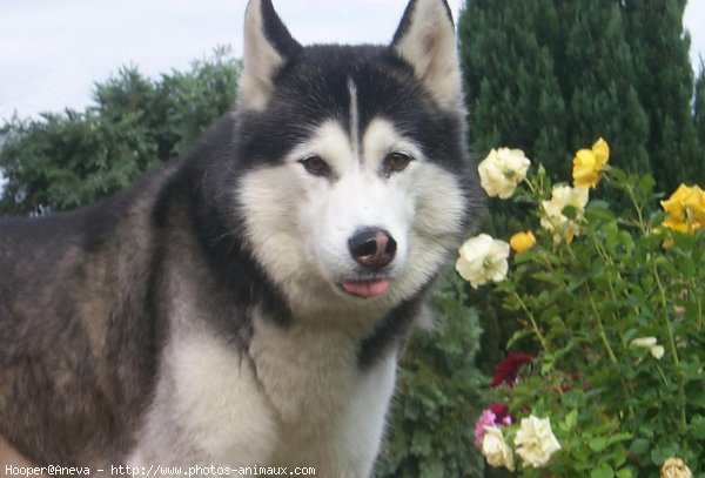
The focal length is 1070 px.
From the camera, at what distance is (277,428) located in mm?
3436

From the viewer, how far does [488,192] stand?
3.37 m

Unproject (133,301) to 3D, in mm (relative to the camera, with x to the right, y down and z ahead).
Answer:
(-719, 204, 3500)

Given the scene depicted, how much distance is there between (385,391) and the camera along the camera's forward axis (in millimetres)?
3682

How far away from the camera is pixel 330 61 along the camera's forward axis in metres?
3.38

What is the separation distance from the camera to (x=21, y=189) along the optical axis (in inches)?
233

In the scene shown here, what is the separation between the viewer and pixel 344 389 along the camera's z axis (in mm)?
3492

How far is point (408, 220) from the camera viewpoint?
322 cm

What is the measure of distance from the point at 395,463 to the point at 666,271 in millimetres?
2335

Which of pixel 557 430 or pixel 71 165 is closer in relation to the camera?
pixel 557 430

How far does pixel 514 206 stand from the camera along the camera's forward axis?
6.01 meters

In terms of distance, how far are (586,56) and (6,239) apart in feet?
12.3

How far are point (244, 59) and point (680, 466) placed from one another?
70.4 inches

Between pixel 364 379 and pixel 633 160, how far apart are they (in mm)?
3016

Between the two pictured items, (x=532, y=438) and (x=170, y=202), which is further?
(x=170, y=202)

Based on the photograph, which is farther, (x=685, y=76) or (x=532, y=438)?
(x=685, y=76)

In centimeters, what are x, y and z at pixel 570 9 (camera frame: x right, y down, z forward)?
(130, -137, 638)

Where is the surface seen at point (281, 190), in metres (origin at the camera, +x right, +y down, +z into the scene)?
(-0.22, -0.15, 3.24)

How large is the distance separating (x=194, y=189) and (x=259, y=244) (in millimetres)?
361

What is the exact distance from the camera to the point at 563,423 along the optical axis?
119 inches

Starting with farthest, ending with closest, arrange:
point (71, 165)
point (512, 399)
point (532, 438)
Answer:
point (71, 165), point (512, 399), point (532, 438)

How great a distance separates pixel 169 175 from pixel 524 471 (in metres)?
1.55

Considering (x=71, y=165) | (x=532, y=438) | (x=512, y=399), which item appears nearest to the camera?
(x=532, y=438)
